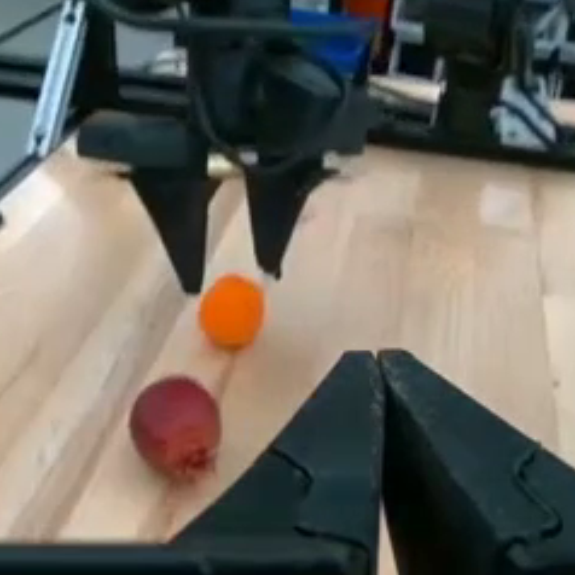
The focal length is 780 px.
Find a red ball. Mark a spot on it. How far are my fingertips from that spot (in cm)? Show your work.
Where the fingertips would meet: at (371, 380), depth ≈ 10.9 cm
Red ball: at (177, 421), depth ≈ 37.3 cm
Forward = object depth − fingertip depth = 37.3 − 10.9 = 26.4 cm
Right of the fingertips ≈ -6.7 cm
Down from the fingertips ≈ 6.5 cm
Total distance = √(forward² + right² + down²) = √(26.4² + (-6.7)² + 6.5²) = 28.0 cm
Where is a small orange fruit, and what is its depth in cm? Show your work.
Pixel: (230, 315)
Edges: (215, 344), (248, 279)
Apparent size = √((248 − 215)² + (344 − 279)²) = 73 px
Actual size ≈ 4.3 cm
Distance from the camera = focal length × actual size ÷ apparent size = 780 × 4.3 ÷ 73 = 45.9 cm
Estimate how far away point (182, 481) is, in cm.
38.6
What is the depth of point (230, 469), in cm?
39.5
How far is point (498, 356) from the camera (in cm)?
48.3
